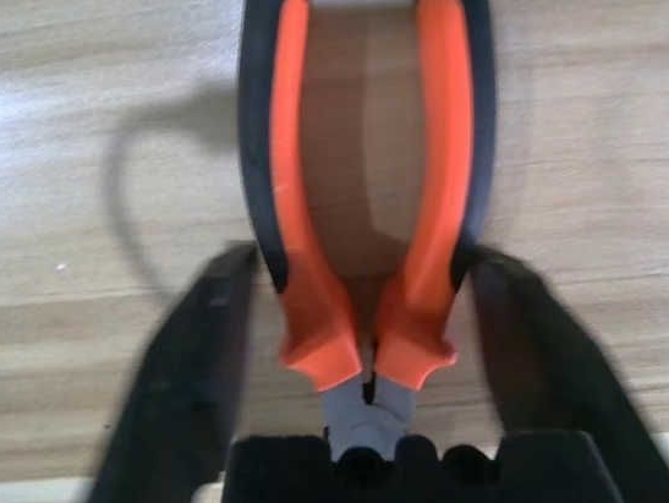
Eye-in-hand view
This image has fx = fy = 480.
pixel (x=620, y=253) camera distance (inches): 4.9
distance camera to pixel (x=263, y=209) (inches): 4.1
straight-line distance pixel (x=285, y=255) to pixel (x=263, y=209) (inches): 0.4
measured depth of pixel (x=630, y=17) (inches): 4.3
